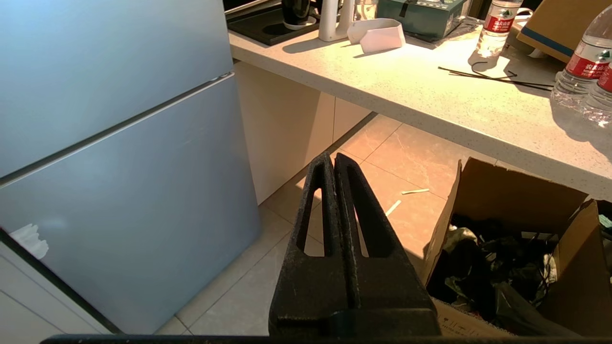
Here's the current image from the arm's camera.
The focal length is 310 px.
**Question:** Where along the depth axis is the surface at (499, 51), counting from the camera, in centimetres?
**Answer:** 77.0 centimetres

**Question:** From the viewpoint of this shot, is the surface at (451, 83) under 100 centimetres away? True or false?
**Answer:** True

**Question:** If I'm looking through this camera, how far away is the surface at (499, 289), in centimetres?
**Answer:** 102.9 centimetres

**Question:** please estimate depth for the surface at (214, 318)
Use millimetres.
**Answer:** 1120 millimetres

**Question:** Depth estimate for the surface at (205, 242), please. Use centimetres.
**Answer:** 106.4 centimetres

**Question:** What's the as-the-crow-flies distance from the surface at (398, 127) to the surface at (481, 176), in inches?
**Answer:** 33.2 inches

